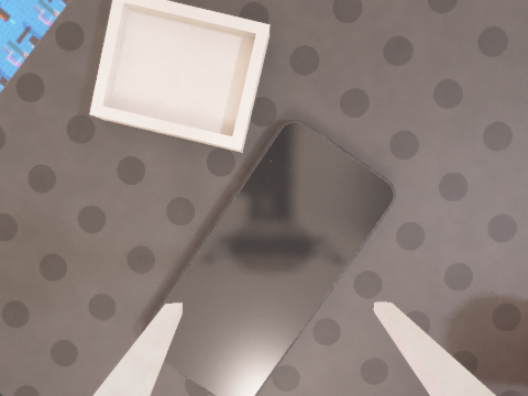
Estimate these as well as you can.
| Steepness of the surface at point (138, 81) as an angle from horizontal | 0° |
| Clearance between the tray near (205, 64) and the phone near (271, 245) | 0.009 m |
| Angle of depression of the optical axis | 87° |
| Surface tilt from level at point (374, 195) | 0° |
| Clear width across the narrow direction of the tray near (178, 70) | 0.052 m |
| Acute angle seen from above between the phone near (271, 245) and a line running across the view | 56° |
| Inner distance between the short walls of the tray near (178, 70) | 0.067 m |
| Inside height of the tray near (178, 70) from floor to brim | 0.008 m |
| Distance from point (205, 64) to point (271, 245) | 0.101 m |
